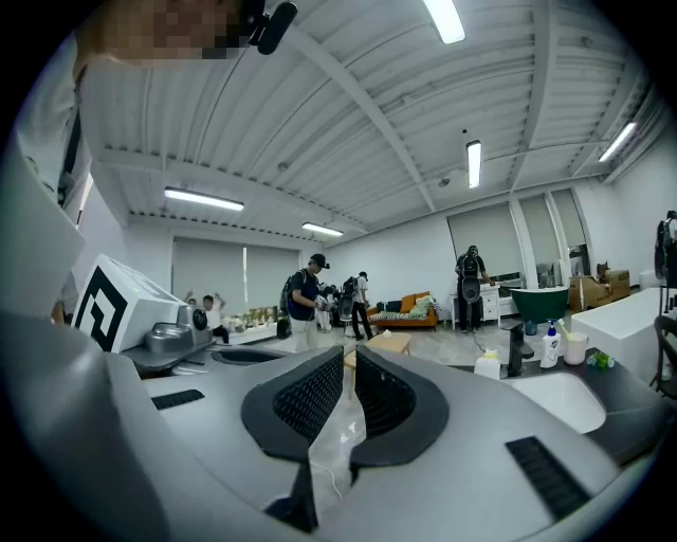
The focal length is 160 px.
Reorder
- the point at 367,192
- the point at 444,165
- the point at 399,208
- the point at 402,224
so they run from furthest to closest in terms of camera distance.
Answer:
the point at 402,224
the point at 399,208
the point at 367,192
the point at 444,165

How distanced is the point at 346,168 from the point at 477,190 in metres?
2.995

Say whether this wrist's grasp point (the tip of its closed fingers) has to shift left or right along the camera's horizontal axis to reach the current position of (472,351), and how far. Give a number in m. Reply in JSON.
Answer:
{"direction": "right", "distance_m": 1.859}

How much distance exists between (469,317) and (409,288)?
1.597 m

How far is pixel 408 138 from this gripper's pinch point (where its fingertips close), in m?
2.456

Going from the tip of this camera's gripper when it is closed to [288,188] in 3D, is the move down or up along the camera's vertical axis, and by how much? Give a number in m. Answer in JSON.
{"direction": "up", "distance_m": 1.429}

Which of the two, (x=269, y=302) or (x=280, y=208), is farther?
(x=269, y=302)

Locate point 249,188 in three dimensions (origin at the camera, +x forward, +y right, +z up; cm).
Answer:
(206.9, -145.0, 124.0)

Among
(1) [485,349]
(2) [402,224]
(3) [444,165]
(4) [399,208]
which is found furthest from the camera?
(2) [402,224]

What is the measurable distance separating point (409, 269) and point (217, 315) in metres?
4.727

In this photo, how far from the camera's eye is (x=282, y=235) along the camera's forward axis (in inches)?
178.94

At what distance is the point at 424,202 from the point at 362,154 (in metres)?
2.216

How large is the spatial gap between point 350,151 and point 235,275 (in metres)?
3.780

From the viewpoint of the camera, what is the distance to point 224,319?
3189 mm

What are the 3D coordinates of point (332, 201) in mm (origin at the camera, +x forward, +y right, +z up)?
(3069, -237, 1386)

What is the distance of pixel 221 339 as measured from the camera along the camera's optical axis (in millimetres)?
2780

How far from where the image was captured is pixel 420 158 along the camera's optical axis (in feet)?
6.532

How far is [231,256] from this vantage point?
3591mm

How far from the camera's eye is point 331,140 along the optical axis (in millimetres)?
1624

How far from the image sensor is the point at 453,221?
339.0cm

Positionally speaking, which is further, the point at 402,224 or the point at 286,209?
the point at 402,224

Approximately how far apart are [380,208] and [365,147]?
1855 mm

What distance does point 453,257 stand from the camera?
11.004ft

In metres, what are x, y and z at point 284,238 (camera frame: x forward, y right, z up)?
(4.572, -1.811, 0.950)

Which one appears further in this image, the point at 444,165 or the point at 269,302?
the point at 269,302

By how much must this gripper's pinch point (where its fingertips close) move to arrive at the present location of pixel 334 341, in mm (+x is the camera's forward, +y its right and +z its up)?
(3328, -212, -1553)

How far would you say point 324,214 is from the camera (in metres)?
3.239
